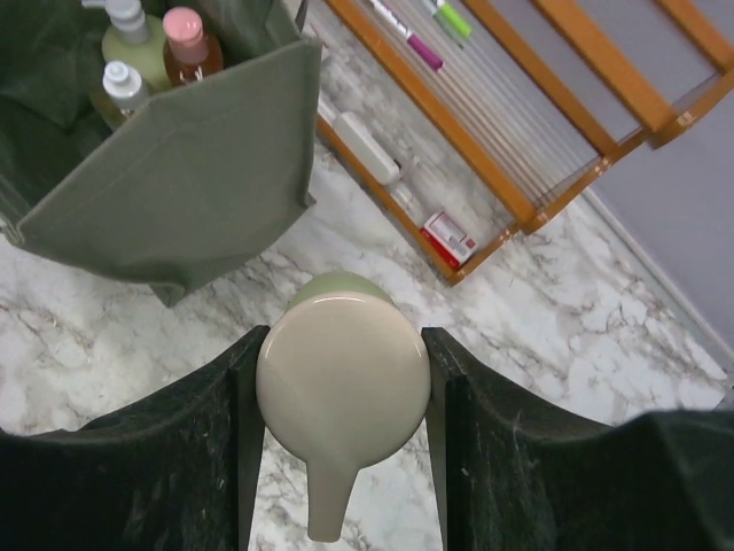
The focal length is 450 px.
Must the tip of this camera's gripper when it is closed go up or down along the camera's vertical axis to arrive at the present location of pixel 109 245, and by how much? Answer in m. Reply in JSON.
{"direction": "up", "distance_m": 0.040}

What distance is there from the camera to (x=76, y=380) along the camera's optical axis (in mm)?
482

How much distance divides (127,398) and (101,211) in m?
0.292

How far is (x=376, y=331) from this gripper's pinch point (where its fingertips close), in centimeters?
3.3

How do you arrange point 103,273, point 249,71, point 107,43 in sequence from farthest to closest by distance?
point 107,43
point 103,273
point 249,71

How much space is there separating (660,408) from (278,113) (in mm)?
596

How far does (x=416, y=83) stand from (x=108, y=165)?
29.8 centimetres

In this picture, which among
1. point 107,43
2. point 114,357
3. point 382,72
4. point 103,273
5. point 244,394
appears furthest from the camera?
point 382,72

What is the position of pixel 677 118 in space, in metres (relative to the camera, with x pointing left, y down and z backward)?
(-0.207, -0.107, -0.300)

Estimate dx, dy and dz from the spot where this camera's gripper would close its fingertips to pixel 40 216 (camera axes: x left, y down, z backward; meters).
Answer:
(0.165, -0.050, -0.084)

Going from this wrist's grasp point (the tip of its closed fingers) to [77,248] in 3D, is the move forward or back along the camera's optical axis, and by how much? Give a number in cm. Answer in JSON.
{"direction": "forward", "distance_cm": 12.6}

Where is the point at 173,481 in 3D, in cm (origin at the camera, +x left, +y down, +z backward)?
(3.1, 3.2, -7.1)

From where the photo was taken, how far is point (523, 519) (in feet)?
0.208

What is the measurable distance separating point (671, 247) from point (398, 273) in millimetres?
370

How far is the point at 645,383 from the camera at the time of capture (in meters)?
0.590

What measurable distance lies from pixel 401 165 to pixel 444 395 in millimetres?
516

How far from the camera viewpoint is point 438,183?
598 millimetres

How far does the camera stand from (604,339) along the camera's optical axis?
59.4 cm

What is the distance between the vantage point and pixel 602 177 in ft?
2.015

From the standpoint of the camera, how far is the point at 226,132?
0.297 meters

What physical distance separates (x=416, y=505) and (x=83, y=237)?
0.437m

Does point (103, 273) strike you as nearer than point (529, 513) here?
No

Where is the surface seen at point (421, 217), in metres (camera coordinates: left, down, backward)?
(-0.067, -0.077, -0.584)

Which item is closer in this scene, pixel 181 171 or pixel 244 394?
pixel 244 394

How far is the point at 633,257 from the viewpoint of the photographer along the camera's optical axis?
2.058ft

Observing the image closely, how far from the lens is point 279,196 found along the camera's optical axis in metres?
0.429

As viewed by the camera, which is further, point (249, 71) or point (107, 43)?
point (107, 43)
